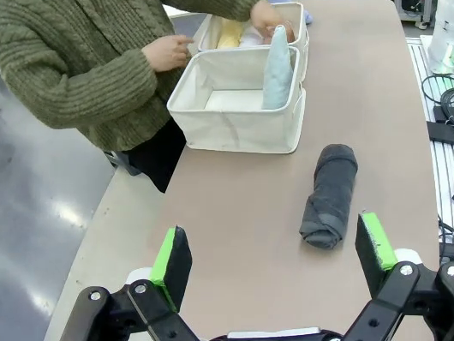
[request] How wide is the dark grey roll from the gripper's point of view?
[reply] about 7.2 cm
[request] Give me the range from the camera to the dark grey roll.
[reply] about 53.0 cm
